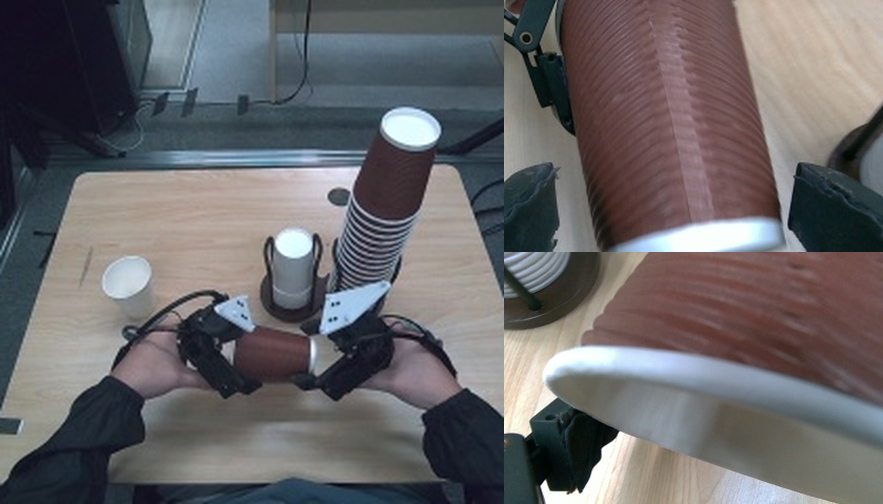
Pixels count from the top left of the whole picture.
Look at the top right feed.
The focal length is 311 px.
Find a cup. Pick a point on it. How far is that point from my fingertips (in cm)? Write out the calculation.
Where the fingertips would meet: pixel (672, 181), depth: about 11.2 cm
Cup: pixel (668, 135), depth: about 8.5 cm
Ahead = object depth - fingertip depth = 8.5 - 11.2 = -2.7 cm
Right of the fingertips: about -0.3 cm
Down from the fingertips: about -1.4 cm
Distance = sqrt(ahead^2 + right^2 + down^2) = sqrt((-2.7)^2 + (-0.3)^2 + (-1.4)^2) = 3.1 cm
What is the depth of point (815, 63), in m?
0.253
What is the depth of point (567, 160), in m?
0.227
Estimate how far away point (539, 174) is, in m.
0.085
